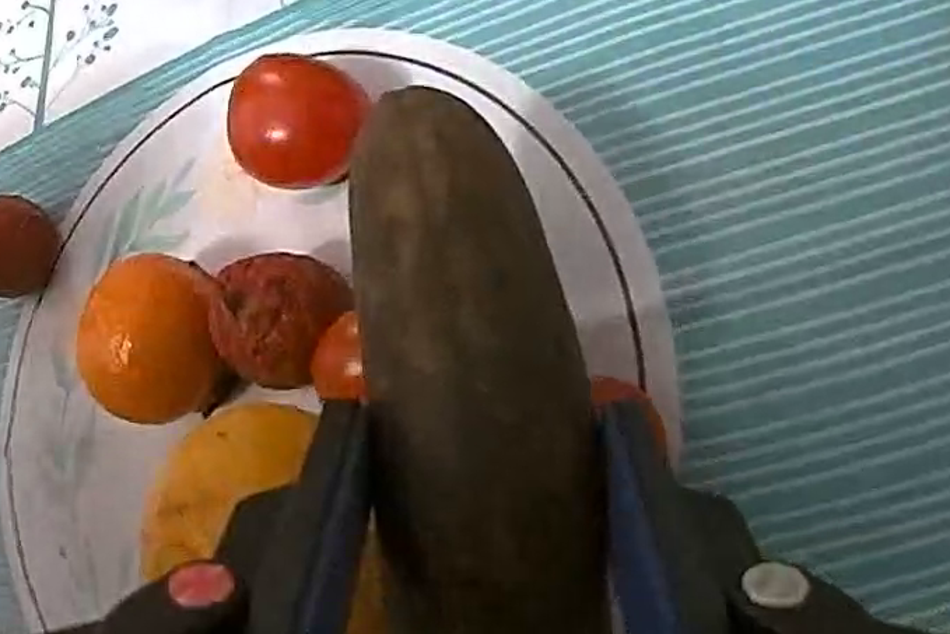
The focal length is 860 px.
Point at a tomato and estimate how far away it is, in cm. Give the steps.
Location: (297, 111)
Edge pixels: (270, 184), (314, 58)
Apparent span = sqrt((314 - 270)^2 + (184 - 58)^2) = 133 px
Real span ≈ 3.1 cm
Depth = focal length * real span / apparent span = 860 * 3.1 / 133 = 20.0 cm
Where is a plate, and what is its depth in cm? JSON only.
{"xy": [172, 192], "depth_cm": 23.3}
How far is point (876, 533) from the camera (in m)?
0.13
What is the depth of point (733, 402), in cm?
15.3
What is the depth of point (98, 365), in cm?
18.1
